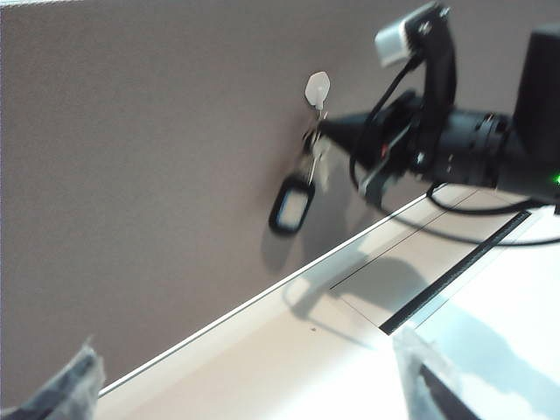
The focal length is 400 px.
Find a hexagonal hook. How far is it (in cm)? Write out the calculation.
Pixel: (318, 87)
Edges: (312, 106), (322, 72)
Apparent span = √((322 - 312)² + (106 - 72)²) = 35 px
Physical span ≈ 3.2 cm
Depth = focal length × physical span / apparent span = 400 × 3.2 / 35 = 36.6 cm
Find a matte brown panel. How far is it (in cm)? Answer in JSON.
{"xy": [157, 157], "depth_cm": 30.2}
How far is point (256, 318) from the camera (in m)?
0.47
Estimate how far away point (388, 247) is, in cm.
57.0
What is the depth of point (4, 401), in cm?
31.1
